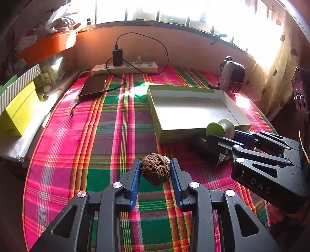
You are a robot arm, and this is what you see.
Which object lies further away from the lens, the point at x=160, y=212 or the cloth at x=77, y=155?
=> The cloth at x=77, y=155 is further away.
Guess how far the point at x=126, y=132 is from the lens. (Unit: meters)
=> Maybe 0.21 meters.
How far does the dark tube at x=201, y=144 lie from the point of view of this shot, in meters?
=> Approximately 0.18 meters.
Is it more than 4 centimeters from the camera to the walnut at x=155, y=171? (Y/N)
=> Y.
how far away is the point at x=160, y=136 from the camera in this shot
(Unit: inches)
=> About 7 inches from the camera.
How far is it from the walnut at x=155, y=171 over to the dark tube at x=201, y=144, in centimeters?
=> Around 11 centimeters.
